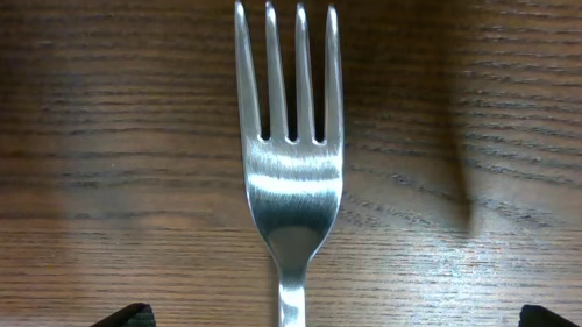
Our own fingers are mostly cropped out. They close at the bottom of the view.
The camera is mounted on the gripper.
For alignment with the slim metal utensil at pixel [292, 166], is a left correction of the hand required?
yes
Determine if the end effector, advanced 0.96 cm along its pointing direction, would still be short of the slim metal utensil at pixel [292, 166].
yes
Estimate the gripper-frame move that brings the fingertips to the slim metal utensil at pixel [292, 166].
1.0 cm left; 3.4 cm up; 2.2 cm forward
